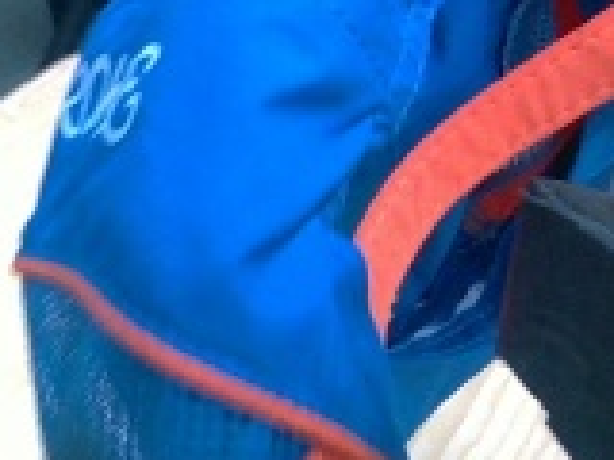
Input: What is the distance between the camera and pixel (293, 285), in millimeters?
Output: 74 millimeters.
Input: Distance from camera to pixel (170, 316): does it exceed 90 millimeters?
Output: No.
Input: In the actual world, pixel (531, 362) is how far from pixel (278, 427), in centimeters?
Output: 6.1 centimeters.
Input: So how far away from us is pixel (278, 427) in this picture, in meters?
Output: 0.073 meters.
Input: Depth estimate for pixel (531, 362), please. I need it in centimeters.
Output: 12.4 centimeters.
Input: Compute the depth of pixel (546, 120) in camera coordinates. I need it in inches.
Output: 4.7 inches.
